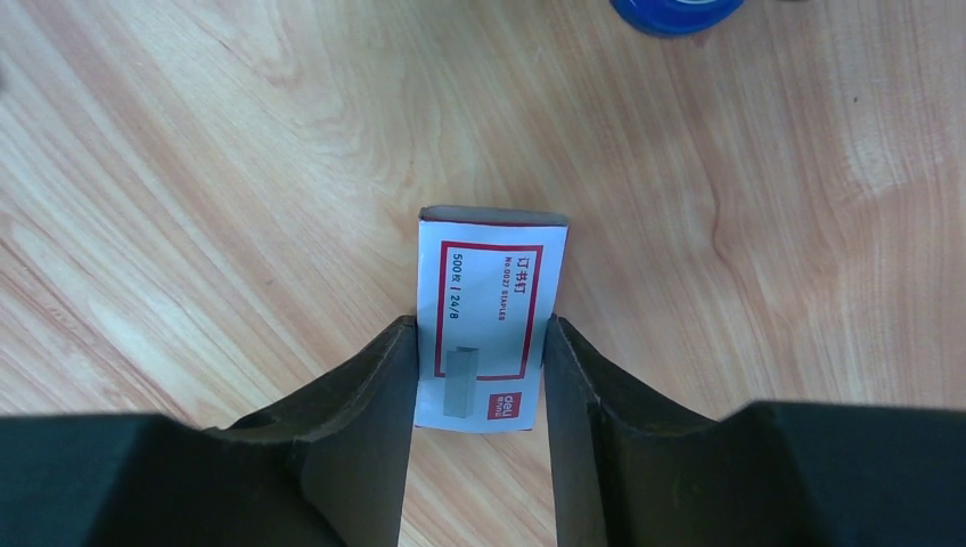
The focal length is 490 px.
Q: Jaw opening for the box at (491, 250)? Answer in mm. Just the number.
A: 36
